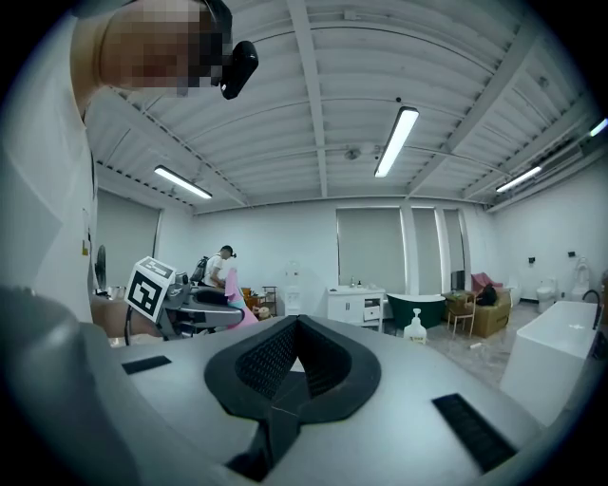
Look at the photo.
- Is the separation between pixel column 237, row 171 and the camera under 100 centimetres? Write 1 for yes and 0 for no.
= 0
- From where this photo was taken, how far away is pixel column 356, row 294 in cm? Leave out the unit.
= 230
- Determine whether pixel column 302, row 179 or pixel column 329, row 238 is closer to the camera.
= pixel column 302, row 179
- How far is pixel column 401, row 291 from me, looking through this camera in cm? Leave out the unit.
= 265
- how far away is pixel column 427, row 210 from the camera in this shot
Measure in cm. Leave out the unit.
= 273
